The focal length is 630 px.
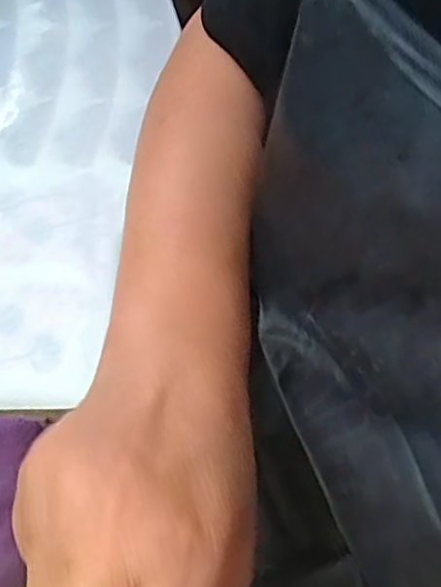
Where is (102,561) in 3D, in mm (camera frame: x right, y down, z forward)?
(-34, 75, 182)

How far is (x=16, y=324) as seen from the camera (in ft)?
1.347

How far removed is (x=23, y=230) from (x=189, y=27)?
0.615ft

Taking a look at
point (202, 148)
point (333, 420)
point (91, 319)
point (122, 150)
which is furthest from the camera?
point (122, 150)

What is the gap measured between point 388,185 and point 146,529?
0.449 ft

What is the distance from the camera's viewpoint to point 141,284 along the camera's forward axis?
0.275 meters

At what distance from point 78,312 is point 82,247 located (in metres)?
0.049

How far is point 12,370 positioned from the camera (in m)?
0.400

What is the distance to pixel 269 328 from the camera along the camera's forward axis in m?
0.307

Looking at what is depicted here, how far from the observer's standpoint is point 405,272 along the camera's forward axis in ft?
0.755

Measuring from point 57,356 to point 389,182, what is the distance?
0.259 m

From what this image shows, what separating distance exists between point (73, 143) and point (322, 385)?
0.292m

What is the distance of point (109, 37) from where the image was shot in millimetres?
519

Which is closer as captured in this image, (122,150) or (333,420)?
(333,420)

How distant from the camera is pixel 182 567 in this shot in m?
0.185

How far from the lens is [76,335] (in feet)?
1.346

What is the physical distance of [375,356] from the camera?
0.827ft

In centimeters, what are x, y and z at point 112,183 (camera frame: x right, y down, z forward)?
(-8.1, -8.2, 45.6)

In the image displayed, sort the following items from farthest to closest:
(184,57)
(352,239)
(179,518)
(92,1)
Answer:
1. (92,1)
2. (184,57)
3. (352,239)
4. (179,518)

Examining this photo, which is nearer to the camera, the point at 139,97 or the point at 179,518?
the point at 179,518

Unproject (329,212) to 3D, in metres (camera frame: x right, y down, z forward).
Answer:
(0.043, -0.032, 0.250)

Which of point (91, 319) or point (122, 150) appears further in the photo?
point (122, 150)
